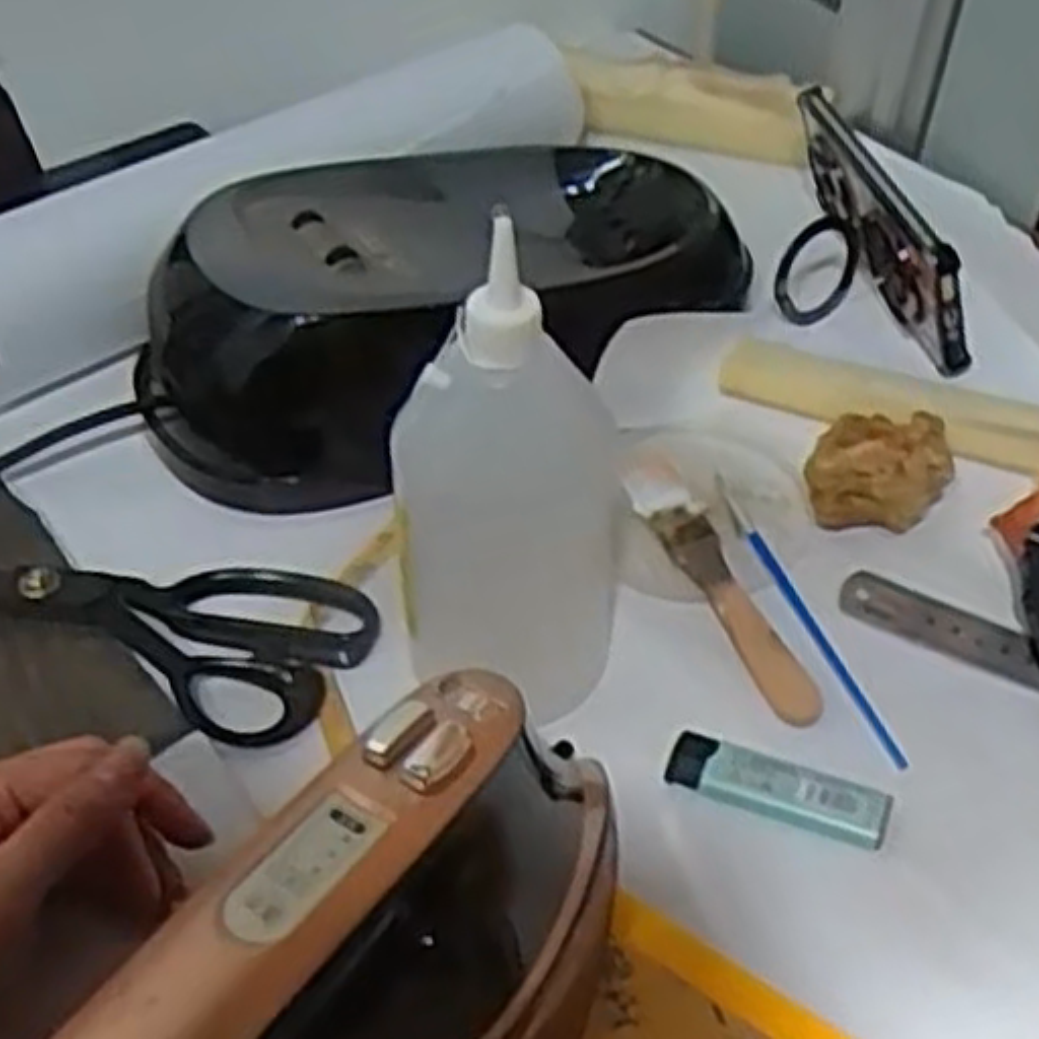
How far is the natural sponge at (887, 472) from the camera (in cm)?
58.3
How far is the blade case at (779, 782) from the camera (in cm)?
49.0
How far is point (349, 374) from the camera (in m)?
0.576
